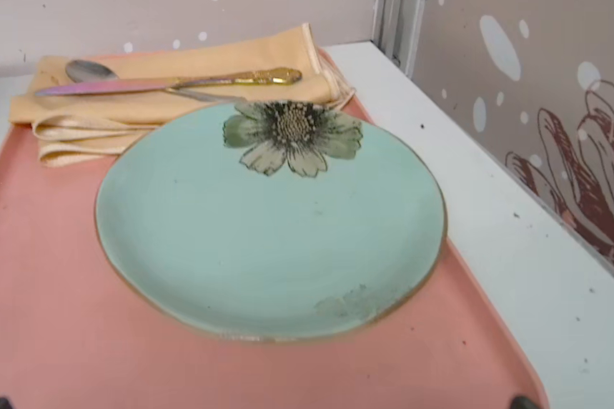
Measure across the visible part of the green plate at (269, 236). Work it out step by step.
Real size ≈ 19.0 cm
Edge pixels: (97, 227), (446, 215)
Apparent size = √((446 − 97)² + (227 − 215)²) = 349 px
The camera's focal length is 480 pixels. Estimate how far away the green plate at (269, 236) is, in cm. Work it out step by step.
Depth = focal length × real size / apparent size = 480 × 19.0 / 349 = 26.1 cm
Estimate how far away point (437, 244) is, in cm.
24.7
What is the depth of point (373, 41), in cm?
56.9
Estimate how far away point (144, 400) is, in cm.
20.7
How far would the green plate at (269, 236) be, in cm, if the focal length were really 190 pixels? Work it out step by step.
Depth = focal length × real size / apparent size = 190 × 19.0 / 349 = 10.3 cm
